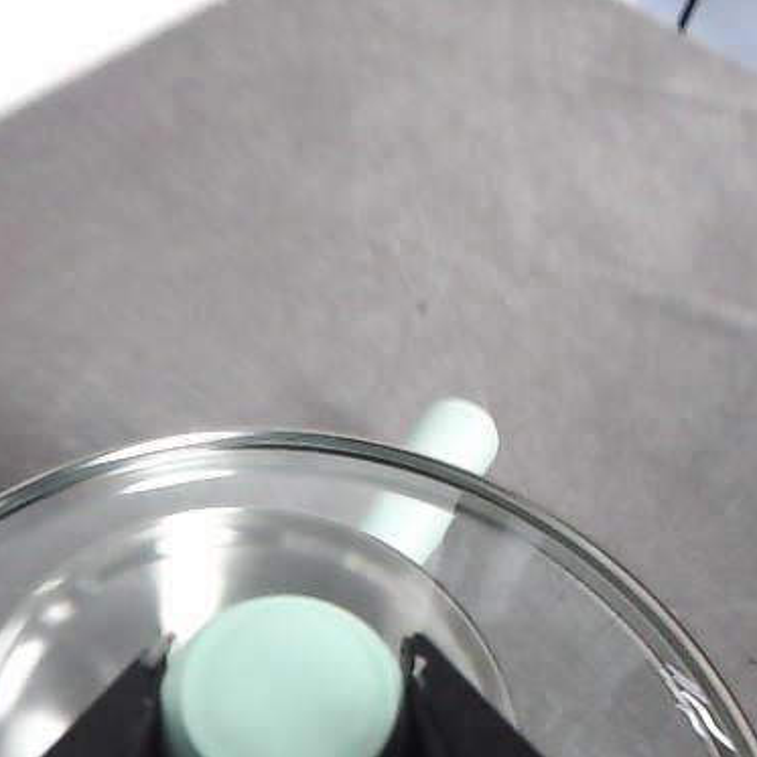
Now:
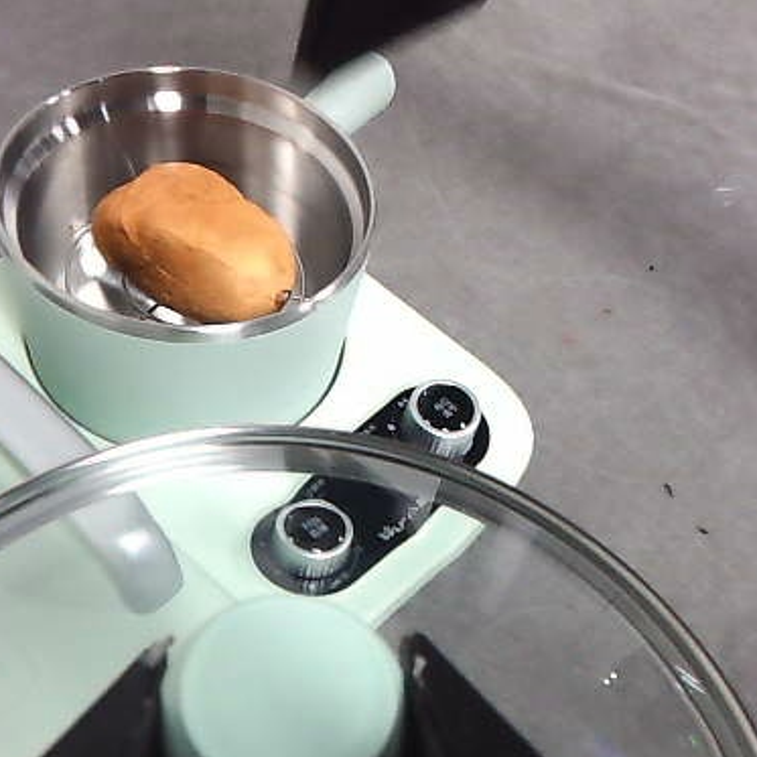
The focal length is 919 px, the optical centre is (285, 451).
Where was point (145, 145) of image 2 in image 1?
hidden
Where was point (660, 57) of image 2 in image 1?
out of view
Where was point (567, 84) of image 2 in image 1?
[660, 308]
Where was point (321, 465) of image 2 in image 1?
moved
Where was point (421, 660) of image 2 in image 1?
on the gripper
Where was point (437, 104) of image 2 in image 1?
[506, 348]
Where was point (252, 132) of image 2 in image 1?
hidden
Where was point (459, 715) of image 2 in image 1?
on the gripper
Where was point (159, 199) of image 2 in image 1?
out of view
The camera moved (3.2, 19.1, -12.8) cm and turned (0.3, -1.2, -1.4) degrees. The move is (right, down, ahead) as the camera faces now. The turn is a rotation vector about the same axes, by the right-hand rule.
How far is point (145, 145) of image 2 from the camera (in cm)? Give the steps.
In image 1: hidden, so can't triangulate
Depth by eye ≈ 42.5 cm
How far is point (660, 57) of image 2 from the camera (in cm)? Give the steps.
In image 1: out of view, so can't triangulate
Depth by eye ≈ 70.4 cm
